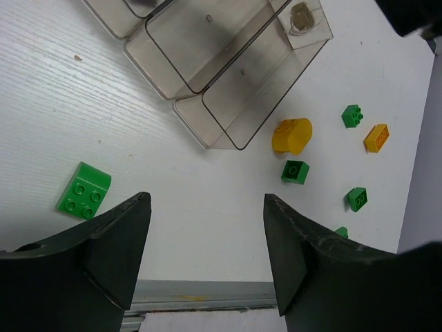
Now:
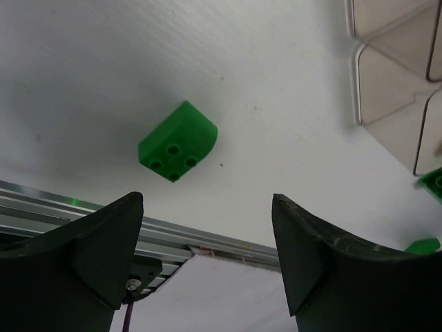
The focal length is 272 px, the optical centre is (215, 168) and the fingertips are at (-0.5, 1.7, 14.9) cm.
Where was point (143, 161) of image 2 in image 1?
[60, 208]
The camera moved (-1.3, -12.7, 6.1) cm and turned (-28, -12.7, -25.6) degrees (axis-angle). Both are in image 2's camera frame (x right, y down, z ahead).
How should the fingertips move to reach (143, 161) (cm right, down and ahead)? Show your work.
Match in image 1: (60, 208)
Lens distortion: small
Without the rotation = (60, 208) rotated by (28, 12.7, 25.6) degrees = (148, 17)
Parallax in y = 17 - 161 = -144 px
Pixels from centre = 17 - 168 = -151 px
Depth = (focal length × move down - pixels from centre × move ahead) / parallax = (272 × (-12.7) - (-151) × 6.1) / (-144) = (-3454.4 - (-921.1)) / (-144) = -2533.3 / (-144) = 17.6 cm
Right of the camera = (x - centre x) × depth / focal length = (143 - 215) × 17.6 / 272 = -4.7 cm
Down from the camera = (y - centre y) × depth / focal length = (161 - 168) × 17.6 / 272 = -0.5 cm
From the fingertips = (right, down, depth) - fingertips = (-4.7, -0.5, 17.6) - (-0.5, 1.7, 14.9) = (-4.2, -2.2, 2.7) cm
Would the fingertips close on that exact spot? no
